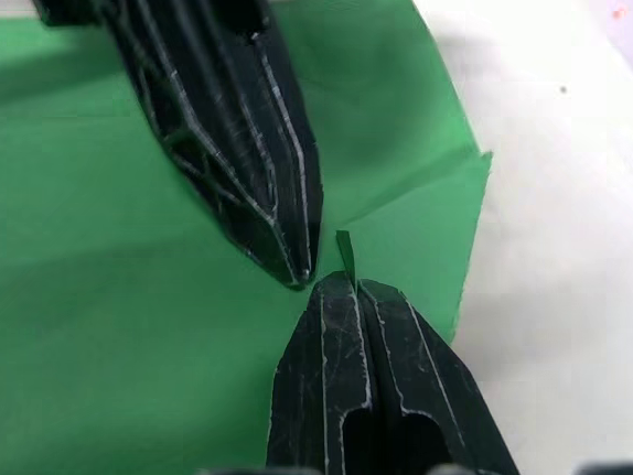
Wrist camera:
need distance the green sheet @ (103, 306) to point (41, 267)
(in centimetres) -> Roughly 1.5 cm.
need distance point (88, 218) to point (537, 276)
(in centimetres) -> Roughly 12.1 cm.
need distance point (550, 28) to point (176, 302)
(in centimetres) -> Roughly 20.1 cm.
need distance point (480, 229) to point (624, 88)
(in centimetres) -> Roughly 13.3 cm.
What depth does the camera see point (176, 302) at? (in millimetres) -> Depth: 94 mm.
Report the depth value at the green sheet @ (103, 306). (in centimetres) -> Roughly 9.0 cm.
